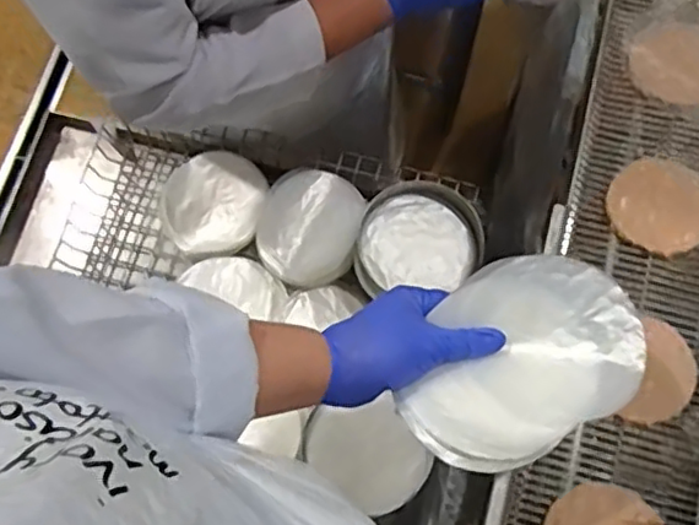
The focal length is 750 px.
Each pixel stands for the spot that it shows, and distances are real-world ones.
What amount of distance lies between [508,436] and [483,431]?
0.053 ft

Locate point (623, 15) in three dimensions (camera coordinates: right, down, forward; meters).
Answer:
(0.253, -0.228, 0.690)

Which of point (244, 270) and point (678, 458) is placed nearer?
point (678, 458)

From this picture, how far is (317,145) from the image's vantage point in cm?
101.3

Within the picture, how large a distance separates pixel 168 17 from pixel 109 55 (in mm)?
60

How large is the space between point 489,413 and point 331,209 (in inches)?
18.01

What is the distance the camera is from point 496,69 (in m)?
1.74

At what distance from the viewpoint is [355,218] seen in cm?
89.8

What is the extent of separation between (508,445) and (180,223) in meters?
0.59

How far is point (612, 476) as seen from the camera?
564 mm

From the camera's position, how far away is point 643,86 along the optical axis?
668 millimetres

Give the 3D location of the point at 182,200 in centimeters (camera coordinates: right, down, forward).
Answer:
(-21.0, -7.8, 93.6)

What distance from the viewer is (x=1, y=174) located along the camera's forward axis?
178.9cm

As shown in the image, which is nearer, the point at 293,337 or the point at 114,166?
the point at 293,337

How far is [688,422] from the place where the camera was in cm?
57.4

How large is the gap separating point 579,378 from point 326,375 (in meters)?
0.17

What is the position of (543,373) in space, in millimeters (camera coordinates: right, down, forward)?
(134, 77, 516)

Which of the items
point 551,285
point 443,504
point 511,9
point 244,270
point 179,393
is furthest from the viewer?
point 511,9

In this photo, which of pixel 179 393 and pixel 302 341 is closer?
pixel 179 393

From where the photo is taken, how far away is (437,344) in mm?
515

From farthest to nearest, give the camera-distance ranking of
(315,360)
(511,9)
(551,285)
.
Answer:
(511,9)
(551,285)
(315,360)

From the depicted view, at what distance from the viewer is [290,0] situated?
0.71 metres

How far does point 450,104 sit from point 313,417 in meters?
1.10
